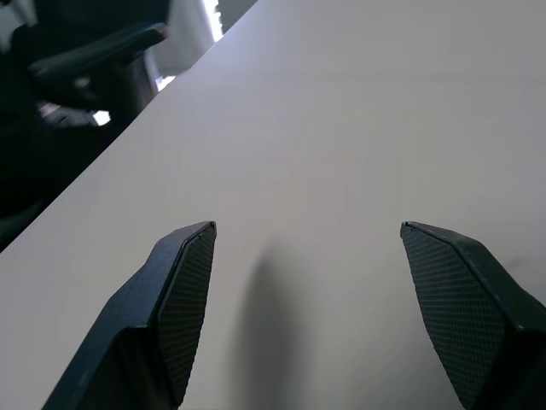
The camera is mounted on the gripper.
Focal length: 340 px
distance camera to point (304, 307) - 0.124 meters
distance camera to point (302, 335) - 0.116 meters
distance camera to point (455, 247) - 0.075 meters
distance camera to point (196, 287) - 0.081 meters
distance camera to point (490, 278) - 0.065 meters
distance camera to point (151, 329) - 0.059 meters
